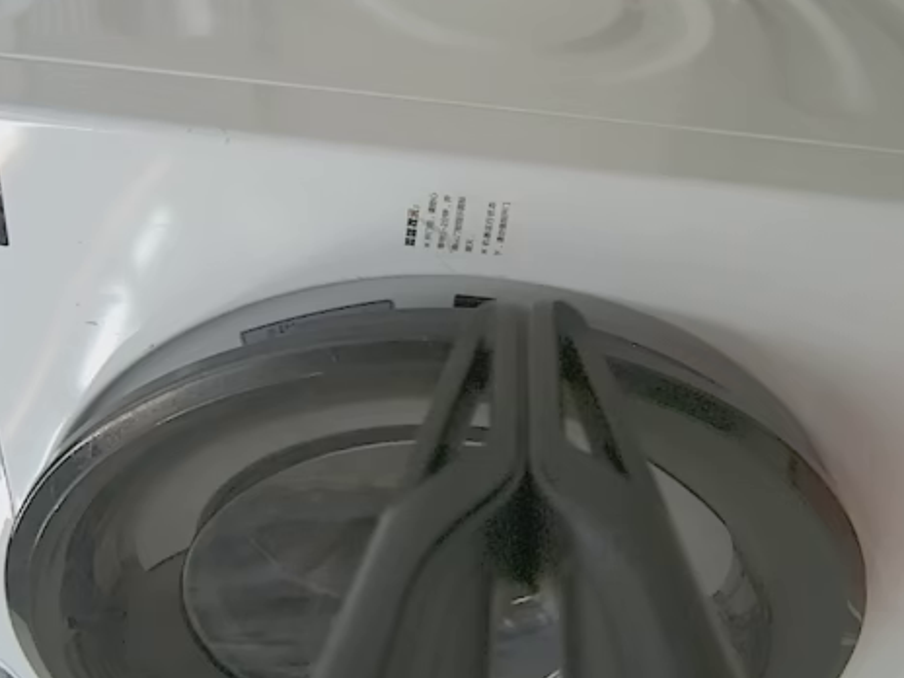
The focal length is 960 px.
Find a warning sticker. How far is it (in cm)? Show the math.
Position in the image: (458, 221)
Edge pixels: (406, 220), (509, 228)
Size in pixels = √((509 - 406)² + (228 - 220)²) = 103 px
Actual size ≈ 4.9 cm
Depth = focal length × actual size / size in pixels = 960 × 4.9 / 103 = 45.7 cm
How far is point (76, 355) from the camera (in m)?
0.490
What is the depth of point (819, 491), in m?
0.471
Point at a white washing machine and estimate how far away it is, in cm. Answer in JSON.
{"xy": [147, 139], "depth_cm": 44.1}
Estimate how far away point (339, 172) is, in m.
0.445
